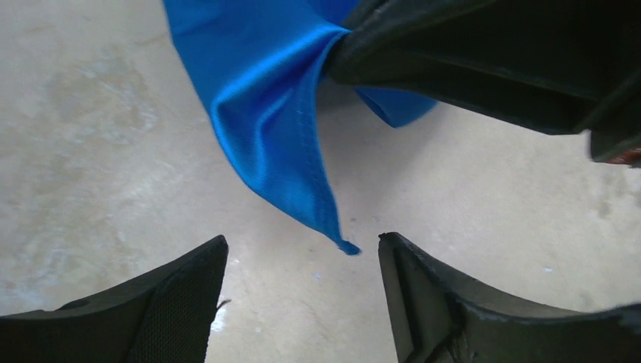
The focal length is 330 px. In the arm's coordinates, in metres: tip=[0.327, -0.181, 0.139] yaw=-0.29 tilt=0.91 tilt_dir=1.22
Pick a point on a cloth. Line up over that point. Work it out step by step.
Cloth: at (252, 44)
Where the gripper would land: (303, 226)
Error right in the image ≈ -0.023 m
Error up in the image ≈ 0.076 m
Image right, in the arm's axes = (cos(yaw), sin(yaw)) = (cos(-0.29), sin(-0.29)) = (0.958, -0.286)
Image up, in the arm's axes = (-sin(yaw), cos(yaw)) = (0.286, 0.958)
Move = error right · image right + error up · image up = -0.023 · (0.958, -0.286) + 0.076 · (0.286, 0.958) = (0.000, 0.079) m
Target = tip + move = (0.327, -0.181) + (0.000, 0.079) = (0.327, -0.102) m
Length of the move = √(0.000² + 0.079²) = 0.079 m
Lined up before the move (within 0.02 m)? 0.079 ≥ 0.02, so no
